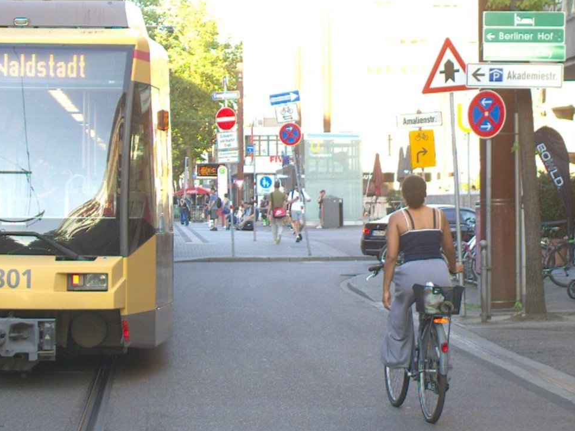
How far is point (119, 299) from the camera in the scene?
15957 mm

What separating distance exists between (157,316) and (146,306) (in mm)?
345

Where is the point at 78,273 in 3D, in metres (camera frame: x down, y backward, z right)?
(0.45, -15.93, -1.64)

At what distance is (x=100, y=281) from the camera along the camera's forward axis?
16.0 metres

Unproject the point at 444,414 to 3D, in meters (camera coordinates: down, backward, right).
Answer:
(1.35, -13.96, 1.07)

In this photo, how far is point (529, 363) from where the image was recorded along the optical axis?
20.1 meters

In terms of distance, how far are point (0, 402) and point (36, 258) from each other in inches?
47.9

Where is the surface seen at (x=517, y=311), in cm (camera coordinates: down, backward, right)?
(131, -2791, 315)

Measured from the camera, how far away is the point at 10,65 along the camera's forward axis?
54.5 feet

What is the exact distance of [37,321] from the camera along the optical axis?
16.5m

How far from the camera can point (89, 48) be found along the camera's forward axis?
16566 millimetres

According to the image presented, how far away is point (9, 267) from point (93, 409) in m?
1.57

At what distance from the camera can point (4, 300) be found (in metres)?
15.8

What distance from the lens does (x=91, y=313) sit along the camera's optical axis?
52.2ft

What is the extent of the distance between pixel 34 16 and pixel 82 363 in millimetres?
3290

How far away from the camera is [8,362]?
1664 cm

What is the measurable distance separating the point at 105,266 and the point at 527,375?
4434 mm

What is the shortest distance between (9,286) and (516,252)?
13.6 meters
